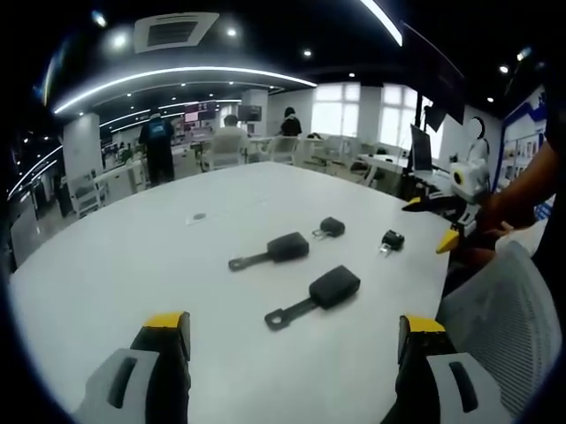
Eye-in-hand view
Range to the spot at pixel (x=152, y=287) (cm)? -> about 26.5 centimeters
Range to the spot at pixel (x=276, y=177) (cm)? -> about 88.9 centimeters
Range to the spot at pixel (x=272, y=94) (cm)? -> about 467.8 centimeters
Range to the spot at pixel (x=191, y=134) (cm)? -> about 285.7 centimeters
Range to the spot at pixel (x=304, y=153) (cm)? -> about 341.1 centimeters
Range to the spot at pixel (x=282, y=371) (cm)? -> about 17.5 centimeters
